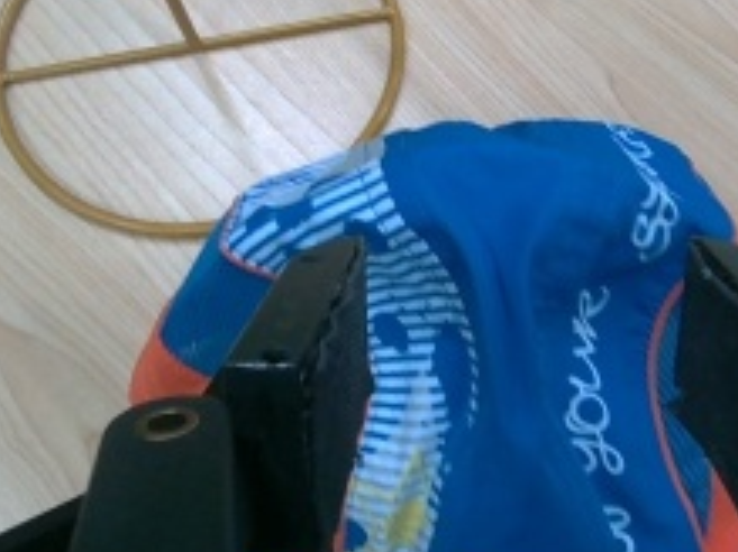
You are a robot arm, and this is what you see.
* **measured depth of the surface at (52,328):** 10 inches
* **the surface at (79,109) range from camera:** 11 inches
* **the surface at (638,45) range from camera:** 11 inches
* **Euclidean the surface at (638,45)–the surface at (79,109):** 9 inches
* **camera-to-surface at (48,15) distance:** 12 inches
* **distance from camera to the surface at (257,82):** 11 inches
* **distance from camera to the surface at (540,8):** 11 inches
